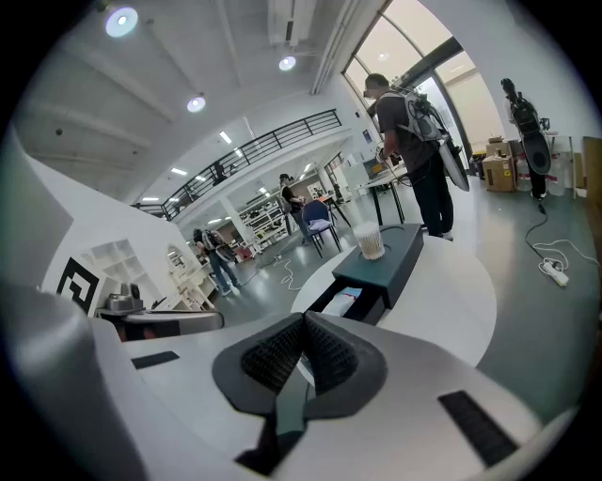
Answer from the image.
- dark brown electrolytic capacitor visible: 0
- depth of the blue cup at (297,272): can't see any blue cup
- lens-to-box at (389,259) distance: 0.29 meters
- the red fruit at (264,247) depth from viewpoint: not in frame
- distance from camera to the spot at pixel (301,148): 4.49 meters
